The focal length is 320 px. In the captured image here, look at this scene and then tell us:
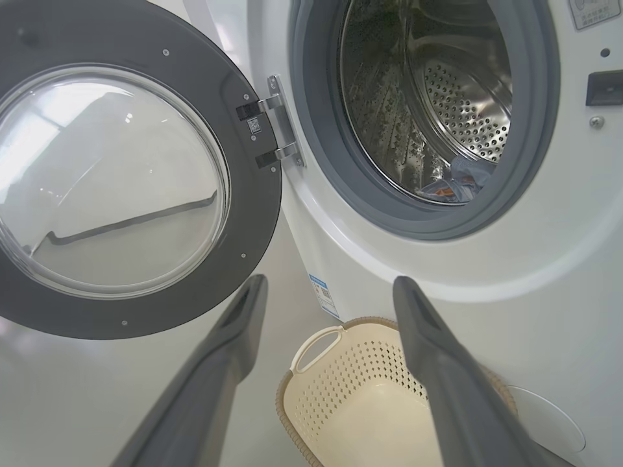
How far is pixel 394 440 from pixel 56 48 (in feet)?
2.348

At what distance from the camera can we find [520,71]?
0.242 meters

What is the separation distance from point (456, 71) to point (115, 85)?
0.598m

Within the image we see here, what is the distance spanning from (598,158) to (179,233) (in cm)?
49.8

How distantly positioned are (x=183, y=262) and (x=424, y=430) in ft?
1.549

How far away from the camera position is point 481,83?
61.5 centimetres

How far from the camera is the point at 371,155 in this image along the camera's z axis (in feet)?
1.804

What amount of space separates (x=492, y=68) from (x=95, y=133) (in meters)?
0.646

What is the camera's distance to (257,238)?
0.556 metres

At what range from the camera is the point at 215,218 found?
513 millimetres

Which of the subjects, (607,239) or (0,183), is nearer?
(607,239)

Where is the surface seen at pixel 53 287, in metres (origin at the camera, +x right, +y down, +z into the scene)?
(-0.369, 0.077, 0.457)

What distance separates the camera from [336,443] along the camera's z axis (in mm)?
505

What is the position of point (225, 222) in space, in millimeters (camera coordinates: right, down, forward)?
(-137, -16, 522)

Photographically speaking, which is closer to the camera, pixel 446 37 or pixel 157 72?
pixel 157 72

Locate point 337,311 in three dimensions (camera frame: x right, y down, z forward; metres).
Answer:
(0.059, 0.176, 0.708)

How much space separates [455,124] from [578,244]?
519 millimetres

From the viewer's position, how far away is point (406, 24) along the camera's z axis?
674 millimetres

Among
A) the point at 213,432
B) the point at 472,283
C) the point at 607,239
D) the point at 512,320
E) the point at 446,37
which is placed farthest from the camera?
the point at 446,37

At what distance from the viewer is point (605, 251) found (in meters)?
0.233

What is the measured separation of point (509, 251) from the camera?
0.323 metres

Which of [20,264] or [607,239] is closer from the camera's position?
[607,239]

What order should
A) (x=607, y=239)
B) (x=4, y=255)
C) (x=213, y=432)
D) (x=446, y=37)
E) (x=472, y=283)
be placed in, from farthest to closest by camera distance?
(x=446, y=37) → (x=4, y=255) → (x=472, y=283) → (x=607, y=239) → (x=213, y=432)
